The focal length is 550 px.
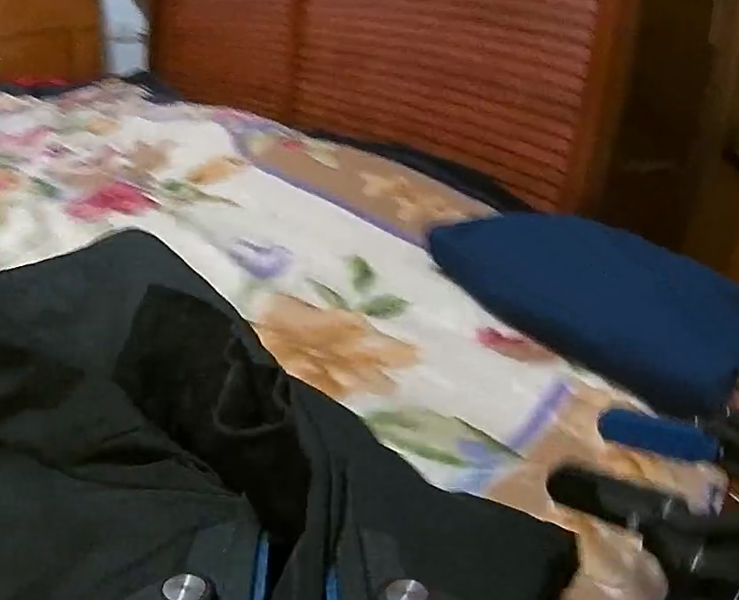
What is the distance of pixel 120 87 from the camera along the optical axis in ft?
4.769

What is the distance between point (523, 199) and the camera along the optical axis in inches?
32.08

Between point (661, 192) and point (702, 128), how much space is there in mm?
225

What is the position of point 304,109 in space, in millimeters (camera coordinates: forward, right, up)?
(1114, -128, 404)

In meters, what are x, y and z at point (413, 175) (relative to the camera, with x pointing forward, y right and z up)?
(0.755, 0.063, 0.173)

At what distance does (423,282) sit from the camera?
563 mm

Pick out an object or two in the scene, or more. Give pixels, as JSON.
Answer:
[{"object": "black garment", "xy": [64, 429]}]

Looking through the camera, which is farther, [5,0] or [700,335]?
[5,0]

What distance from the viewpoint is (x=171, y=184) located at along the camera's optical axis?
740mm

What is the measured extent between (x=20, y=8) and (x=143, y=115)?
0.912m

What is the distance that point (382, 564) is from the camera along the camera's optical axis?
0.085m

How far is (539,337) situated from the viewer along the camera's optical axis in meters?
0.470

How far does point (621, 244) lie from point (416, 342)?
249 millimetres

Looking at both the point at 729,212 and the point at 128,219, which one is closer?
the point at 128,219

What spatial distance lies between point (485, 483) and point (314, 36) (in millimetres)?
982

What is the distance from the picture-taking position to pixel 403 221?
66.1 centimetres

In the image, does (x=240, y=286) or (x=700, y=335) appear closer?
(x=700, y=335)

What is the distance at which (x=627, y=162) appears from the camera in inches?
30.74
